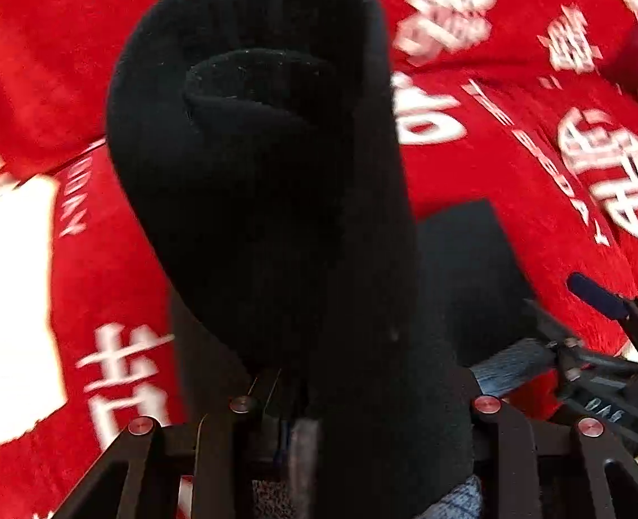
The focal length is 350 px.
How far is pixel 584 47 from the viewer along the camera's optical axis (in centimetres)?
45.8

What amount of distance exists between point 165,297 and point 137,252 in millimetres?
65

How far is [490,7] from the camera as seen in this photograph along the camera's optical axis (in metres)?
0.39

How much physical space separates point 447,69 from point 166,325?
1.759 feet

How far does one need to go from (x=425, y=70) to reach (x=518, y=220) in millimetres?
293

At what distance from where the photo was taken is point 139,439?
0.07m

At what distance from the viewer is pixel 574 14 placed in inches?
15.92

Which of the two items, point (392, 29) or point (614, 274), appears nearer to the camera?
point (614, 274)

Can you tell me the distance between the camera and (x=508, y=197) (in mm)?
357

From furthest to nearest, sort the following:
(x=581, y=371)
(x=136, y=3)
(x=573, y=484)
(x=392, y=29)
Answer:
(x=392, y=29) > (x=136, y=3) > (x=581, y=371) > (x=573, y=484)

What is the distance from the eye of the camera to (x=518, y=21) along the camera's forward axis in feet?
1.36

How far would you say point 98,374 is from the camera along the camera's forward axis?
266 millimetres

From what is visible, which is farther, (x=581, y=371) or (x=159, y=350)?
(x=159, y=350)

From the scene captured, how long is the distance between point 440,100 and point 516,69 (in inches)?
8.50

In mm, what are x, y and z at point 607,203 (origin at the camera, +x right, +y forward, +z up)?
(431, 386, 83)

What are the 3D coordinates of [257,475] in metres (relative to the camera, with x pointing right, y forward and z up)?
(-0.015, 0.067, -0.048)

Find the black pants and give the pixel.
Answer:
(273, 180)

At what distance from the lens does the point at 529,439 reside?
0.06 m
